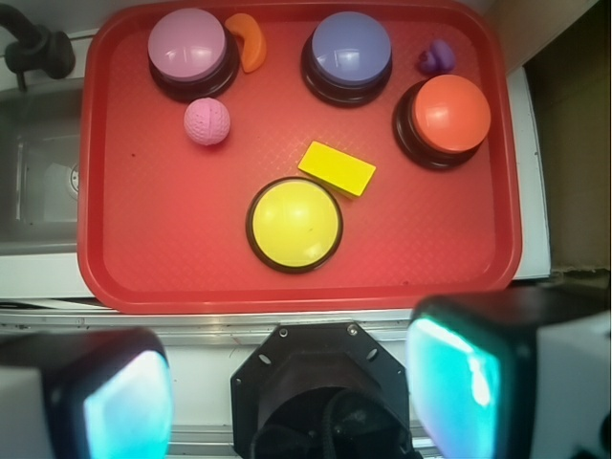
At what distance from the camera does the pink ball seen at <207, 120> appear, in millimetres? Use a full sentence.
The pink ball seen at <207, 120> is at a depth of 270 mm.
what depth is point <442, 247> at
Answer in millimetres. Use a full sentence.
From the viewpoint of this photo, point <442, 247> is 299 mm away.
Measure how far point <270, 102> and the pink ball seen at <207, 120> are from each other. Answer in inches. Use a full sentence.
The vector from point <270, 102> to the pink ball seen at <207, 120> has a length of 2.7 in.
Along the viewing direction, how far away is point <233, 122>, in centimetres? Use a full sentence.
Relative to the camera, point <233, 122> sits at a depth of 30.1 cm.
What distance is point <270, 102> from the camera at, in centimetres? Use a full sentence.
Point <270, 102> has a depth from the camera of 30.2 cm.
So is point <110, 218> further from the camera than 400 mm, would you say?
no
